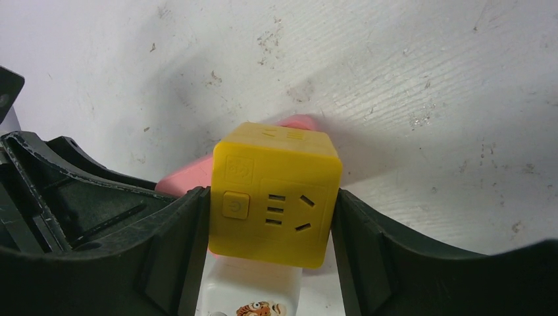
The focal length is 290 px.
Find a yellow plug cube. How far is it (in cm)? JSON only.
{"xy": [278, 168], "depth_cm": 12.7}
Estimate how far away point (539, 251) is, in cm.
3.5
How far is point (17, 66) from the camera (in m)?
0.53
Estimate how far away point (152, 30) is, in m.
0.30
